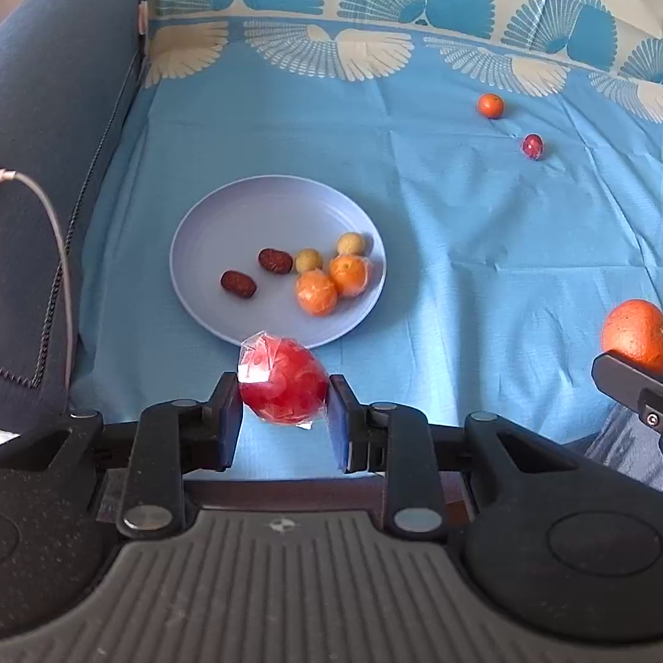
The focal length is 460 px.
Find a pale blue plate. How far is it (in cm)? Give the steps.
Position in the image: (287, 213)
Opposite edges: (169, 255), (386, 266)
Span in pixels = √((386 − 169)² + (266 − 255)²) = 217 px
Physical span ≈ 19.9 cm
Distance from the camera = focal length × physical span ÷ span in pixels = 460 × 19.9 ÷ 217 = 42.2 cm
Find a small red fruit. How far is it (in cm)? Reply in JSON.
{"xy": [533, 144], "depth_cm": 52.6}
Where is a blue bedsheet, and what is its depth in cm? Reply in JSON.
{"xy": [513, 255], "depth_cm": 45.4}
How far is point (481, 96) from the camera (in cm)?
57.7
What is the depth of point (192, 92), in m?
0.592
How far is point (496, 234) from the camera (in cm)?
46.9
